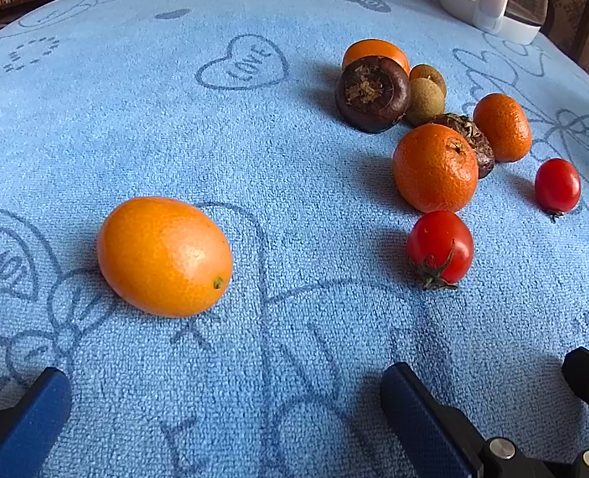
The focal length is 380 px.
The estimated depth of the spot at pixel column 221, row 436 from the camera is 3.8in.
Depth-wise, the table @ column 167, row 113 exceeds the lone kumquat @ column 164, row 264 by 3.5in.
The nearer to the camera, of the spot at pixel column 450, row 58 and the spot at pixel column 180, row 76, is the spot at pixel column 180, row 76.
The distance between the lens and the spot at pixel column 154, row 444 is 3.6in.
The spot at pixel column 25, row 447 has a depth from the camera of 2.5in.
